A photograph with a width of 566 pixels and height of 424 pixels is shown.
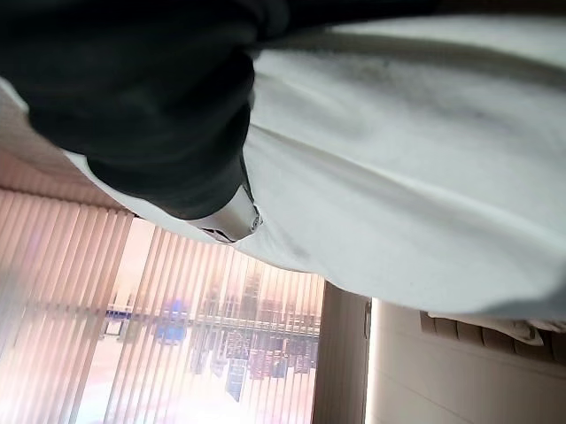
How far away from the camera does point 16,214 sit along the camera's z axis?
5.611ft

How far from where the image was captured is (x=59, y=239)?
68.89 inches

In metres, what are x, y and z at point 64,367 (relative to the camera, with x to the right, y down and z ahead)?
(-1.325, 0.944, 1.583)

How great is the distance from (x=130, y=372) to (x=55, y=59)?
209.0 centimetres

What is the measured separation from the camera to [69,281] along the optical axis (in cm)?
170.6

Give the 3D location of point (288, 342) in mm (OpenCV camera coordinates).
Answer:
(38, 953, 2002)

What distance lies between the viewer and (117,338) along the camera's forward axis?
1.704m

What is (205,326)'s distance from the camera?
1870 millimetres

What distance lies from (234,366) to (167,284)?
0.726 metres

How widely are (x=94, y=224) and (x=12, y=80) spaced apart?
207.3cm

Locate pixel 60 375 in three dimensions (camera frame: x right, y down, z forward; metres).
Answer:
(-1.338, 0.987, 1.568)

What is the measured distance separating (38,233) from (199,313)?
3.808ft

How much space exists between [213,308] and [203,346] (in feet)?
0.827

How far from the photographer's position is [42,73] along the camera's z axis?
4.49 inches

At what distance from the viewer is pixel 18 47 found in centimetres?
10.7

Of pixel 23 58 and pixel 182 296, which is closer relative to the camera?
pixel 23 58

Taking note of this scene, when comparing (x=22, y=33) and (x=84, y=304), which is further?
(x=84, y=304)

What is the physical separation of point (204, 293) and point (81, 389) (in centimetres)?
89.8

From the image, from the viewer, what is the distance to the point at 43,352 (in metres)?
1.572

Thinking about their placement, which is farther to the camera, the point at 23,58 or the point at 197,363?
the point at 197,363

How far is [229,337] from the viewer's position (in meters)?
1.896
